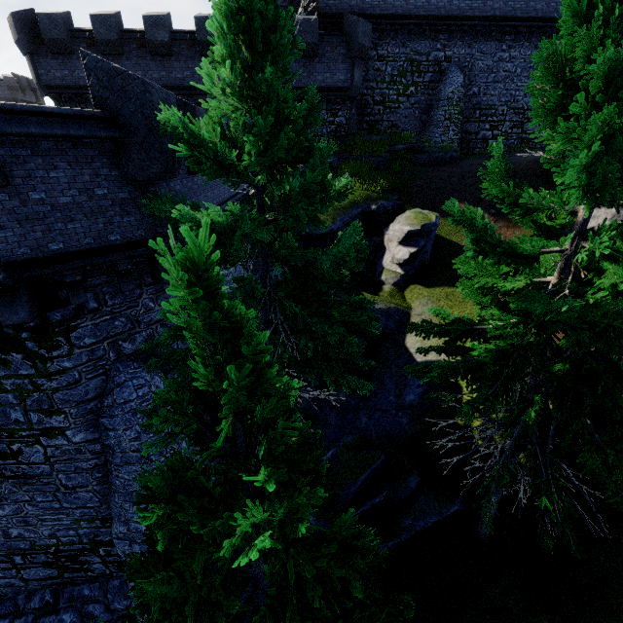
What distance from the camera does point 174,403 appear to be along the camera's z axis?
3.52m

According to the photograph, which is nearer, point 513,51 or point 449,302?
point 449,302

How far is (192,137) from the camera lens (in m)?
5.34

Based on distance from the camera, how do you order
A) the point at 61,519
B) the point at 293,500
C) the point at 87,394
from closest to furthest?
the point at 293,500 → the point at 87,394 → the point at 61,519

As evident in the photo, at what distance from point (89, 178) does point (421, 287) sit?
11.6 metres

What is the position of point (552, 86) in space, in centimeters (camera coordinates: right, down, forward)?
(333, -312, 431)

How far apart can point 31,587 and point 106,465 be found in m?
7.43

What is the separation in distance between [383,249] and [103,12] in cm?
2190

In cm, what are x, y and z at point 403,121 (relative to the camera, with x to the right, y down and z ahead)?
(725, -1501, 2456)

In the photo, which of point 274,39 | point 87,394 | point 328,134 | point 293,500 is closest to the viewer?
point 293,500

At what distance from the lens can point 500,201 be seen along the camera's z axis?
238 inches

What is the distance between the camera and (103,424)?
842 cm

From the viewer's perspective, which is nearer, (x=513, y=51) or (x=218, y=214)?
(x=218, y=214)

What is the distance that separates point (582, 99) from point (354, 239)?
11.6ft

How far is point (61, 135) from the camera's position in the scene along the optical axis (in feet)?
18.8

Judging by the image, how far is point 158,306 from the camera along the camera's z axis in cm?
878

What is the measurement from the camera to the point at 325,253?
672 centimetres

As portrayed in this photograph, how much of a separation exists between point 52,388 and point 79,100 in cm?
2251

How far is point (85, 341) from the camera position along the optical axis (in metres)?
7.64

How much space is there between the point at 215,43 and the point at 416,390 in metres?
10.9

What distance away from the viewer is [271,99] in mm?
5117

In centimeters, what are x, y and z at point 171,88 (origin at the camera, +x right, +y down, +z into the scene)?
(-909, -1453, 2027)

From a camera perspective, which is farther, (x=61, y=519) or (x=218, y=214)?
(x=61, y=519)
